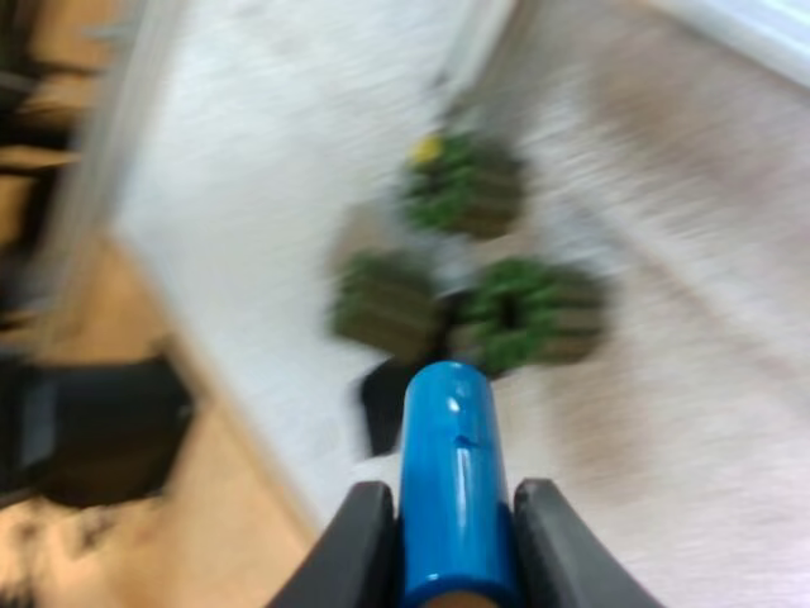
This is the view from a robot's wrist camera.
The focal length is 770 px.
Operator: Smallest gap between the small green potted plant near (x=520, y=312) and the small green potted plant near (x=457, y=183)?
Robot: about 27 millimetres
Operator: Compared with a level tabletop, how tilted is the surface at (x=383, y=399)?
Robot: about 6 degrees
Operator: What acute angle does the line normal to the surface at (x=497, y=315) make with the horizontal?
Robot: about 77 degrees
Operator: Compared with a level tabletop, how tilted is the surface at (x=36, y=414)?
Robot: about 68 degrees
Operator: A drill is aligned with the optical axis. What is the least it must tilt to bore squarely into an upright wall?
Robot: about 43 degrees
